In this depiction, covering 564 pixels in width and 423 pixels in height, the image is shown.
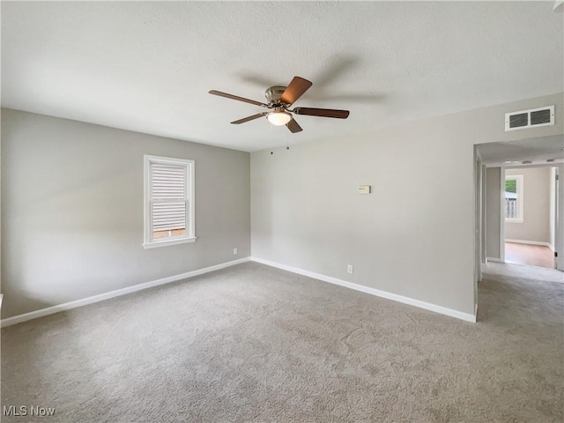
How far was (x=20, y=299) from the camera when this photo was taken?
285 centimetres

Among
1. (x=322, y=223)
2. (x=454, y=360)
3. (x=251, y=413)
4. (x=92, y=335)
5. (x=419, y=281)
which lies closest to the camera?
(x=251, y=413)

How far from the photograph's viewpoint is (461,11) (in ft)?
4.49

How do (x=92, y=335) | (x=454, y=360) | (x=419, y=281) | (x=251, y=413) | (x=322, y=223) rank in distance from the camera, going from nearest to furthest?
1. (x=251, y=413)
2. (x=454, y=360)
3. (x=92, y=335)
4. (x=419, y=281)
5. (x=322, y=223)

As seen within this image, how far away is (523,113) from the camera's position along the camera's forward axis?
2496 millimetres

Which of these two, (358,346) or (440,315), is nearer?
(358,346)

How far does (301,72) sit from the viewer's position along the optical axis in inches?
78.6

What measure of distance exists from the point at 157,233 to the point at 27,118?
2149mm

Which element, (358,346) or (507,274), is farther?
(507,274)

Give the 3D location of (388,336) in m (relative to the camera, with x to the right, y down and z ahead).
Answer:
(1.14, 1.33, 2.54)

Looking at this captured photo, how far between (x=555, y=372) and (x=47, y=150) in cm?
573

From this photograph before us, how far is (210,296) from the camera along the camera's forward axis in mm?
3564

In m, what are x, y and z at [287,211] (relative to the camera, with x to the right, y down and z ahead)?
(0.12, -0.01, 4.81)

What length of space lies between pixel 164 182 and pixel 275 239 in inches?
94.2

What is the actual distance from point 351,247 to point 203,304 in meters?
2.42

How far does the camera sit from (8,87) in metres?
2.24

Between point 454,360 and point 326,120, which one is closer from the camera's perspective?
point 454,360

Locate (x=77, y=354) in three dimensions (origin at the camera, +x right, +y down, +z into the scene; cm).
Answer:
(-192, 135, 224)

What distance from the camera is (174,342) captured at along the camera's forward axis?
245cm

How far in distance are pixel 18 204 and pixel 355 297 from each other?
4496mm

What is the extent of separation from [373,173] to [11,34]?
149 inches

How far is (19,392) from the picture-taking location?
1787 millimetres

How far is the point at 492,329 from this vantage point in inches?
104
